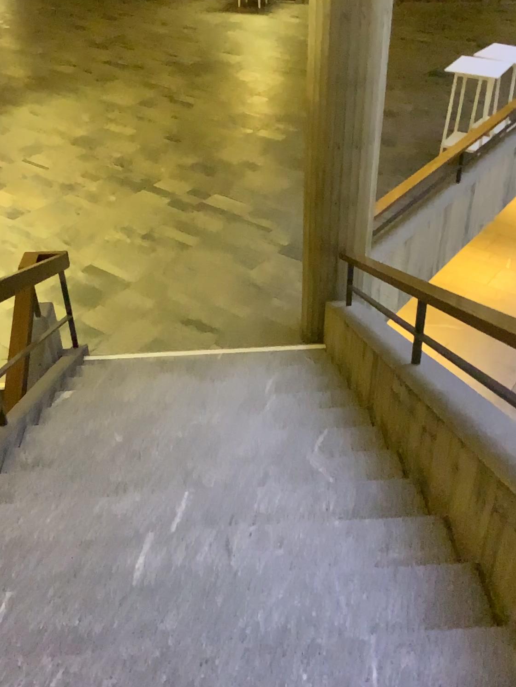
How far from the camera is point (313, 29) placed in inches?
181

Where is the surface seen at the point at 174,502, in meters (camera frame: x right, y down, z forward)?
(-0.35, 0.67, 3.14)

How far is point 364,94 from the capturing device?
15.4 ft

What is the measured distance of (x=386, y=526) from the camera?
287 cm

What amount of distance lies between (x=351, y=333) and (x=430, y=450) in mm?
1647

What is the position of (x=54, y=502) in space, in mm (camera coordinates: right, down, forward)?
(-870, 676, 3176)

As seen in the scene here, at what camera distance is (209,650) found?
213 cm

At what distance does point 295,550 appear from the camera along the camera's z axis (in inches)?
106

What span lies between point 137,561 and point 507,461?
1311 millimetres

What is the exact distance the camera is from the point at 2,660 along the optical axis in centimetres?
213

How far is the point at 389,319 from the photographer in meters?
4.22

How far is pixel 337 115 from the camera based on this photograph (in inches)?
188

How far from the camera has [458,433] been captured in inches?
104

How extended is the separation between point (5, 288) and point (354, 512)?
193 centimetres

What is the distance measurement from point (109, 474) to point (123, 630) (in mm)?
1278

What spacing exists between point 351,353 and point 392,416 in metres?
0.97

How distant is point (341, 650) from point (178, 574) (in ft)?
2.15

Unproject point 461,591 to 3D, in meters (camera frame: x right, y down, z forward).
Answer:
(0.65, 0.79, 2.38)
